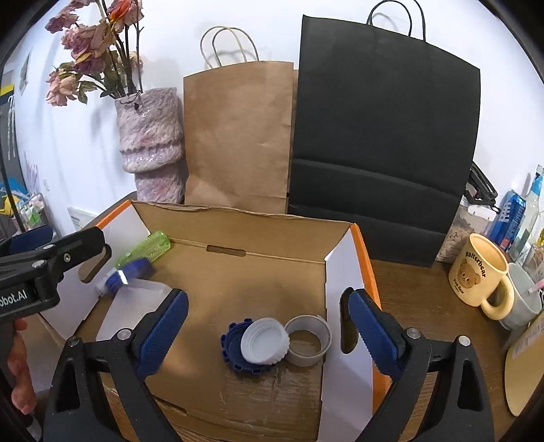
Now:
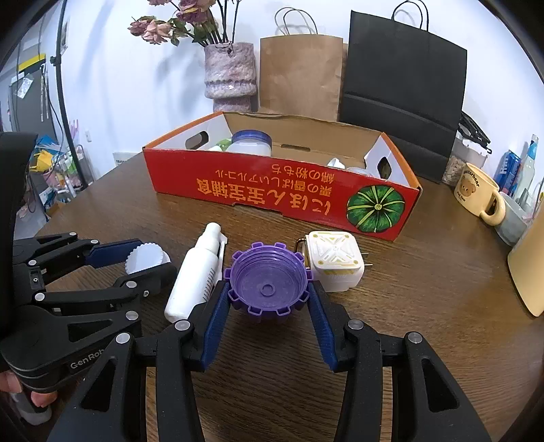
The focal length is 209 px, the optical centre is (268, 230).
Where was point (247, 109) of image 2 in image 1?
[172, 182]
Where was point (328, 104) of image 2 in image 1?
[274, 173]
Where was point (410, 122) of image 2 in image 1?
[397, 194]
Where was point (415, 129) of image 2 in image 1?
[404, 203]
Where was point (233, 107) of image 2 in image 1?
[153, 182]
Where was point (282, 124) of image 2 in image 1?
[202, 220]
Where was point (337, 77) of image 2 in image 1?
[285, 127]
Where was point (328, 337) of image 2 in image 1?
on the gripper
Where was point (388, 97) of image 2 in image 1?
[365, 158]
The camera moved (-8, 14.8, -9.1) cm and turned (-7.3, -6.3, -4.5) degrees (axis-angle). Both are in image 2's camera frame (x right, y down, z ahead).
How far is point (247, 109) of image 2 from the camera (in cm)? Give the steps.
In image 1: (172, 182)
Lens distortion: too large to triangulate
Estimated depth ≈ 46.1 cm
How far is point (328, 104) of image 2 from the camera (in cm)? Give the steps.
In image 1: (274, 173)
Lens distortion: too large to triangulate
Estimated depth ≈ 37.8 cm
